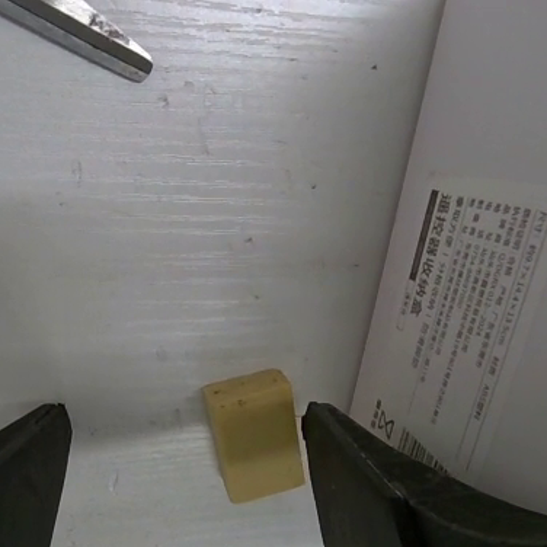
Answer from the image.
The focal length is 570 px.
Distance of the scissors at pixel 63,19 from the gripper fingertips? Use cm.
9.5cm
